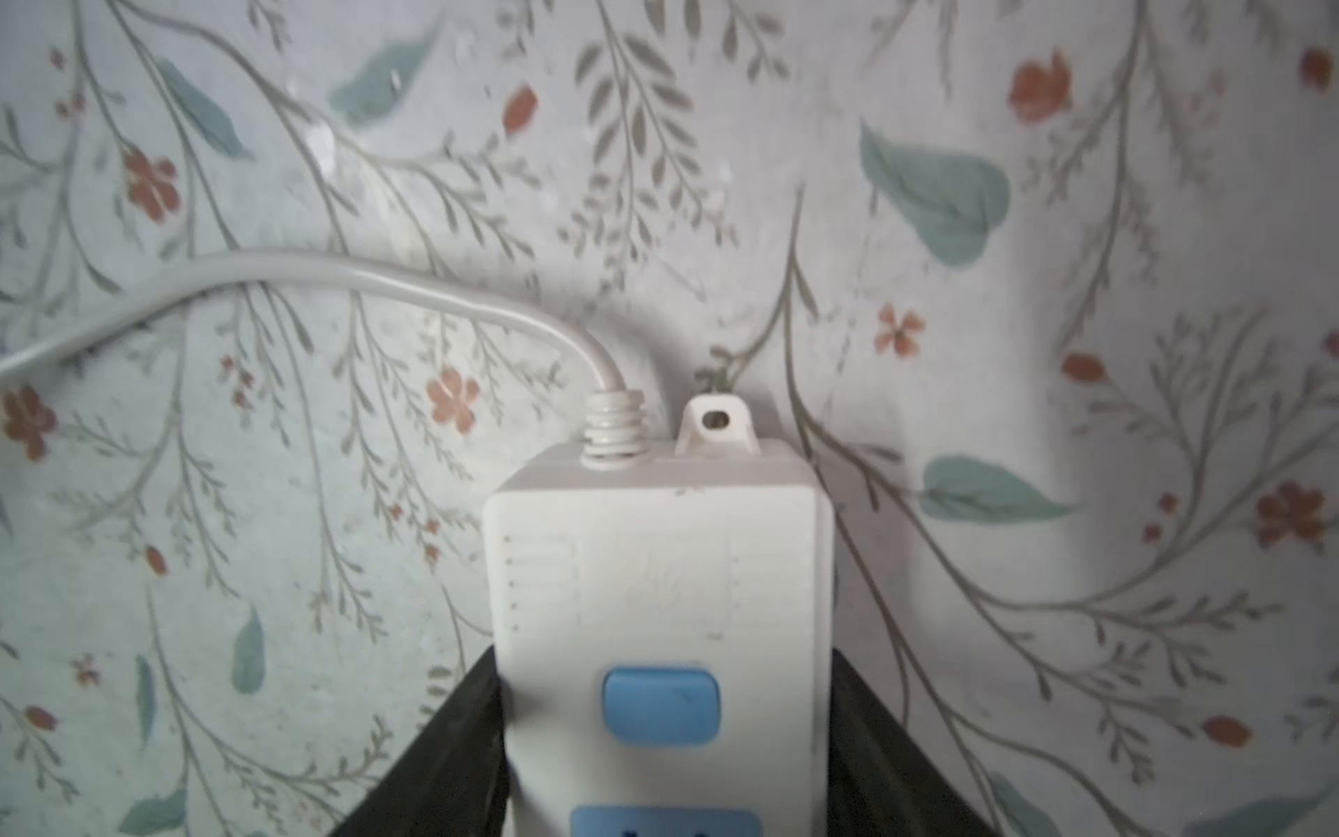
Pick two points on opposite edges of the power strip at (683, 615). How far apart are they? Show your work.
Actual size ~ 5.0 cm
Edges: (493, 615), (831, 615)
Size in pixels = 831 - 493 = 338 px
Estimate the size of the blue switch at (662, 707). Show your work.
Actual size ~ 1.7 cm
Edges: (602, 707), (720, 707)
Size in pixels = 720 - 602 = 118 px
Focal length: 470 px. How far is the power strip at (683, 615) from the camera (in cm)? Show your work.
Depth = focal length * actual size / size in pixels = 470 * 5.0 / 338 = 7.0 cm
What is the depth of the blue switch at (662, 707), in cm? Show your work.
Depth = focal length * actual size / size in pixels = 470 * 1.7 / 118 = 6.8 cm
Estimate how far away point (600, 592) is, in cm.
6.9
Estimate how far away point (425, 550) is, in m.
0.12
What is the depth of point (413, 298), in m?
0.11
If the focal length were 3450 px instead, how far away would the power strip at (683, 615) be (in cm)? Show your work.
Depth = focal length * actual size / size in pixels = 3450 * 5.0 / 338 = 51.0 cm
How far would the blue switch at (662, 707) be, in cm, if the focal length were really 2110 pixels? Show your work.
Depth = focal length * actual size / size in pixels = 2110 * 1.7 / 118 = 30.4 cm
